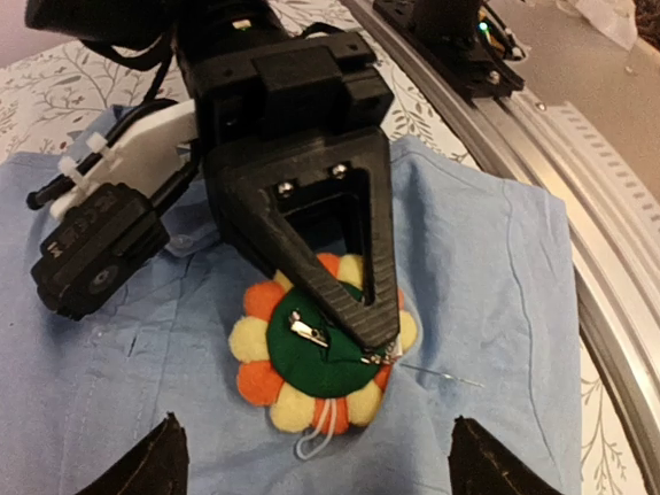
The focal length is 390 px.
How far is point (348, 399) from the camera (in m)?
0.124
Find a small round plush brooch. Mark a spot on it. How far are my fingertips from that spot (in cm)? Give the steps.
Where the fingertips would meet: pixel (318, 440), depth ≈ 9.4 cm
Small round plush brooch: pixel (304, 369), depth ≈ 12.4 cm
Ahead = object depth - fingertip depth = 12.4 - 9.4 = 3.0 cm
Right of the fingertips ≈ -0.5 cm
Down from the fingertips ≈ -1.0 cm
Distance = √(ahead² + right² + down²) = √(3.0² + (-0.5)² + (-1.0)²) = 3.2 cm
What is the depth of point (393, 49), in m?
0.326
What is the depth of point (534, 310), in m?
0.163
